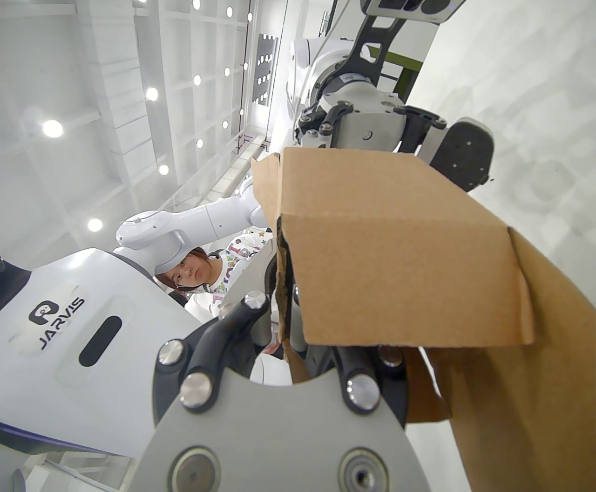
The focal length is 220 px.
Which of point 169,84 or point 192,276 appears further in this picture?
point 169,84

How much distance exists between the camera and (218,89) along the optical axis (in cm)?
540.6

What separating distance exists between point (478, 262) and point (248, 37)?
750.6 cm

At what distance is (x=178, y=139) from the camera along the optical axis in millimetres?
4818

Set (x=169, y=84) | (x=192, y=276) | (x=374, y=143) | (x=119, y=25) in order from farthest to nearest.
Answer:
(x=169, y=84), (x=119, y=25), (x=192, y=276), (x=374, y=143)

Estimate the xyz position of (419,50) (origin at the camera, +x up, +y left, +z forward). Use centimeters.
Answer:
(87.9, -60.4, 99.9)

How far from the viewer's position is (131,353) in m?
0.301

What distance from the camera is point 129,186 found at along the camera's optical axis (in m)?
4.130

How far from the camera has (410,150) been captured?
0.597ft

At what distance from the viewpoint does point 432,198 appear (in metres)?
0.089

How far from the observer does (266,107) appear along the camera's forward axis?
615.3cm

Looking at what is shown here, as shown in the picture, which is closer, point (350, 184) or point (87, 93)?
point (350, 184)

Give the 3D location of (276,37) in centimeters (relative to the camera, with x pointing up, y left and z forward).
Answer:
(479.7, 42.9, 521.5)

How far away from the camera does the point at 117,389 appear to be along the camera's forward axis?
0.902 feet

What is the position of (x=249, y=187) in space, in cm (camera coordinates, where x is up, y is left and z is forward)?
(10.3, 10.0, 50.0)

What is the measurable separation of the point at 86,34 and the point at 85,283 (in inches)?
189.17

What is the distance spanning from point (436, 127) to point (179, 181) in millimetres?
6029

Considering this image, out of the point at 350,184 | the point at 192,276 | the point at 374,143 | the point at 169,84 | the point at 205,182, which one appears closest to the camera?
the point at 350,184

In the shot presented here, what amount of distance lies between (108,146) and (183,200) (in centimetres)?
197.0

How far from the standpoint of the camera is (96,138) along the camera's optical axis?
356.7cm

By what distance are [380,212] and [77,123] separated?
16.280 feet

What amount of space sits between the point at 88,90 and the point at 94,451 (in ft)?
16.019

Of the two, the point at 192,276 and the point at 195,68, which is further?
the point at 195,68
